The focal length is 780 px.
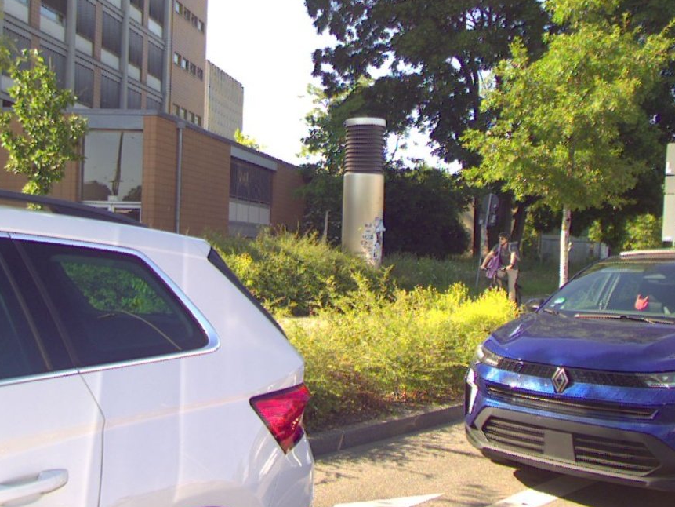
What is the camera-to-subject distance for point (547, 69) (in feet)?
38.2

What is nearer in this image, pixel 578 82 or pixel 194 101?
pixel 578 82

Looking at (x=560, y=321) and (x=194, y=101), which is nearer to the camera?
(x=560, y=321)

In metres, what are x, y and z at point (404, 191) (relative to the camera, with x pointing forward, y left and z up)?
(41.42, -3.30, 3.04)

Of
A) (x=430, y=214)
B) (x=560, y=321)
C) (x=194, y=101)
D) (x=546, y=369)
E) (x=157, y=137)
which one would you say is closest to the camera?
(x=546, y=369)

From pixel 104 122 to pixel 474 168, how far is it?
44.2ft

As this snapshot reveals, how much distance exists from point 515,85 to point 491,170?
1321 mm

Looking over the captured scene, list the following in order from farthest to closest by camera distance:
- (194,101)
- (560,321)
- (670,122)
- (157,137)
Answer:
(194,101) → (670,122) → (157,137) → (560,321)

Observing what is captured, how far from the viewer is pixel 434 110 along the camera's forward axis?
33868 millimetres

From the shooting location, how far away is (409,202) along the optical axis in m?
41.8

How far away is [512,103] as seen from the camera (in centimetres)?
1211

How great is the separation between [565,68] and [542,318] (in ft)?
23.8

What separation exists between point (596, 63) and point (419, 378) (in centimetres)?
617

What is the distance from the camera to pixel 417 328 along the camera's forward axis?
29.0ft

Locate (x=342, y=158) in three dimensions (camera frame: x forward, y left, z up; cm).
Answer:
(2206, -8, 254)

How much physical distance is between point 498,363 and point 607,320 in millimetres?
756

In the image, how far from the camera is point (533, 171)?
1206 centimetres

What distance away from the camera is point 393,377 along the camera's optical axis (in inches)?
303

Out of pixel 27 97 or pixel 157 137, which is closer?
pixel 27 97

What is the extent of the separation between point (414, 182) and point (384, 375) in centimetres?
3700

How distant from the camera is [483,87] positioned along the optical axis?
1185cm

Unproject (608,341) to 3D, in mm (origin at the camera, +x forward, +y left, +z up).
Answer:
(5169, -1631, -520)

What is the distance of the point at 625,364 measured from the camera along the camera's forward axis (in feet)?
15.9
